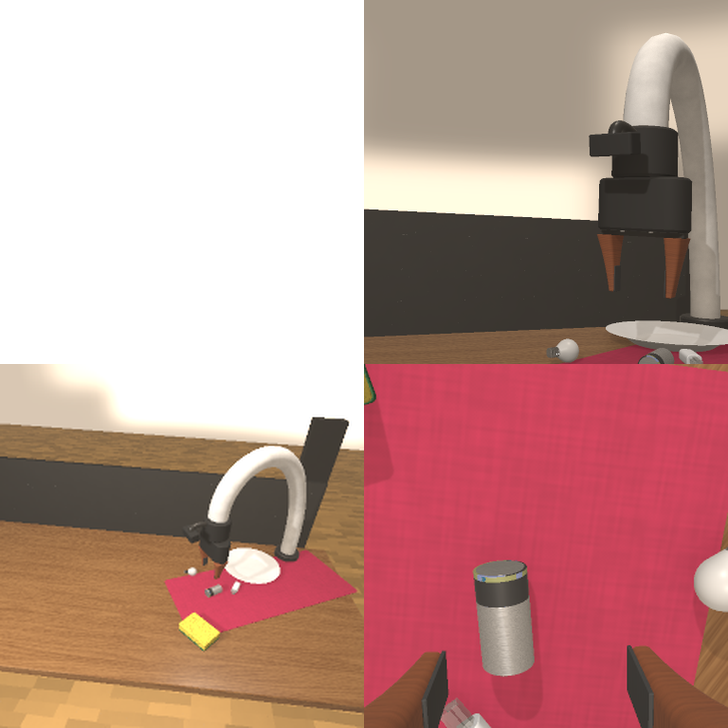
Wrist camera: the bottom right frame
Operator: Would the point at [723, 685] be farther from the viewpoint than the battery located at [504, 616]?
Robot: yes
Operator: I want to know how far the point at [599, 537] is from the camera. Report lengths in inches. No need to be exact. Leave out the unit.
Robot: 9
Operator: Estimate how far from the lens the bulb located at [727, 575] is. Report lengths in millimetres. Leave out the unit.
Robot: 224
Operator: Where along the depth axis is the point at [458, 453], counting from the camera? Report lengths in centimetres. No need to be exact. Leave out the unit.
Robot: 23
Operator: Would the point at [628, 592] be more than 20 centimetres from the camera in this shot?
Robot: yes
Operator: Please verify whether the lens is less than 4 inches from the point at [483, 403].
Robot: no
